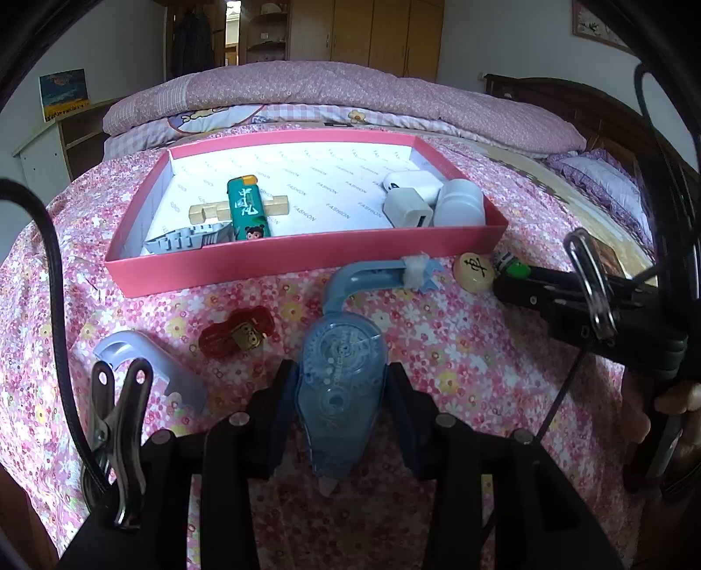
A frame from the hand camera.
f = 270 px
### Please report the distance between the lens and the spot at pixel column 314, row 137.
9.8 inches

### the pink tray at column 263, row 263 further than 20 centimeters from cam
no

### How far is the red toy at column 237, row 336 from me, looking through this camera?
4.8 inches

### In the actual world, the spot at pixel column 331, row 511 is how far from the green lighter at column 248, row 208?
6.9 inches

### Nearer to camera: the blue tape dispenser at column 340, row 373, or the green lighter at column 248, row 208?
the blue tape dispenser

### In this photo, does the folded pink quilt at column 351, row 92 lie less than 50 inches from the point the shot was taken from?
yes

